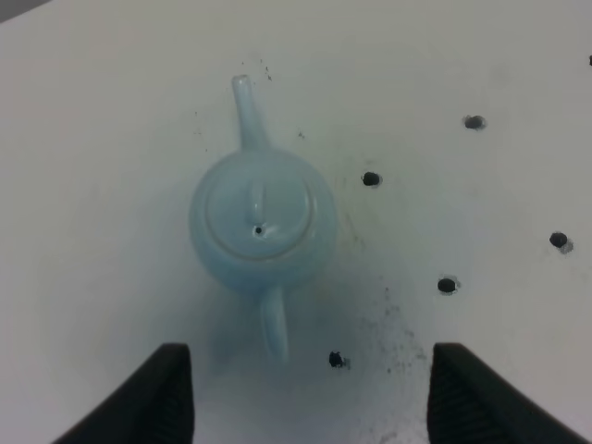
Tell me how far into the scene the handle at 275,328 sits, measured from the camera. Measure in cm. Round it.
30cm
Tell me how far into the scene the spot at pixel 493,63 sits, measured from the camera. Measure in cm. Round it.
33cm
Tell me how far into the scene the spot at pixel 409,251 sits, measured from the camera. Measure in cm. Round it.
31cm
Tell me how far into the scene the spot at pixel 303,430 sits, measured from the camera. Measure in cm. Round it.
29cm
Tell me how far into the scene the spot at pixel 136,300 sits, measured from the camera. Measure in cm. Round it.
31cm
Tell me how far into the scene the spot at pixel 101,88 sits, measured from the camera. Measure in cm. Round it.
34cm
